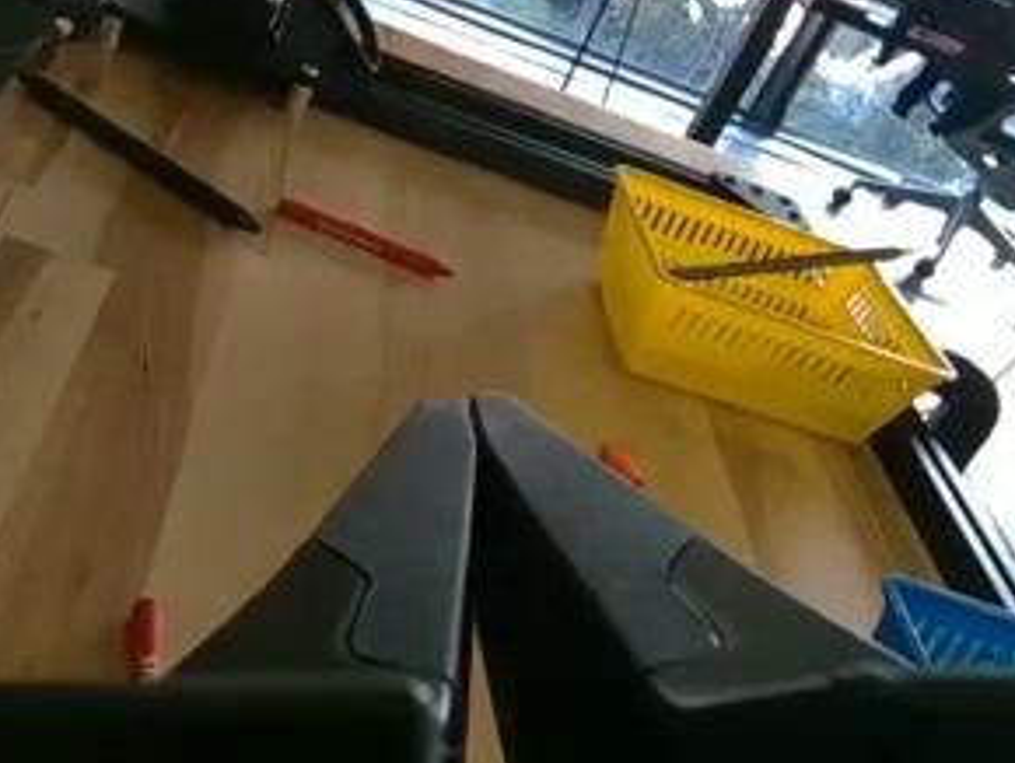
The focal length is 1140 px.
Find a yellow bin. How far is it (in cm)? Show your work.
Location: (796, 344)
Edge pixels: (603, 261), (951, 377)
Apparent size = √((951 - 603)² + (377 - 261)²) = 367 px
True size ≈ 16.2 cm
Depth = focal length × true size / apparent size = 1140 × 16.2 / 367 = 50.3 cm
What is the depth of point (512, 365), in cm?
48.2
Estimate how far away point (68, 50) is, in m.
0.575
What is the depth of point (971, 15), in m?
2.181
